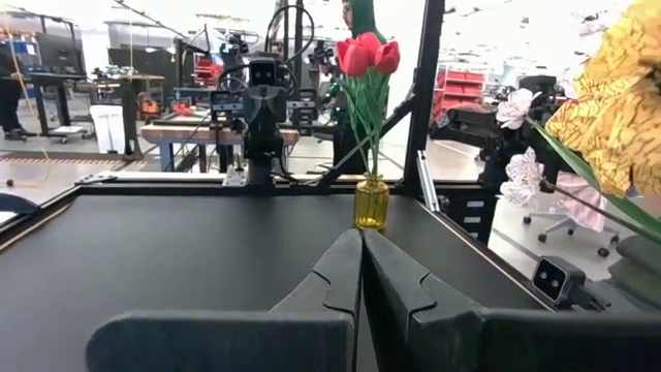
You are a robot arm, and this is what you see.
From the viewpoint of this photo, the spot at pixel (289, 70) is 60.1 centimetres away.
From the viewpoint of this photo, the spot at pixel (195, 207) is 66.1 centimetres away.
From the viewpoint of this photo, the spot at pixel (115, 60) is 451.1 centimetres away.
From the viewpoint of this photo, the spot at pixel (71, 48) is 439.9 centimetres away.
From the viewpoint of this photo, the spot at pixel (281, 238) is 55.7 centimetres away.
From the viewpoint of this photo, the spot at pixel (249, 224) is 60.0 centimetres away.
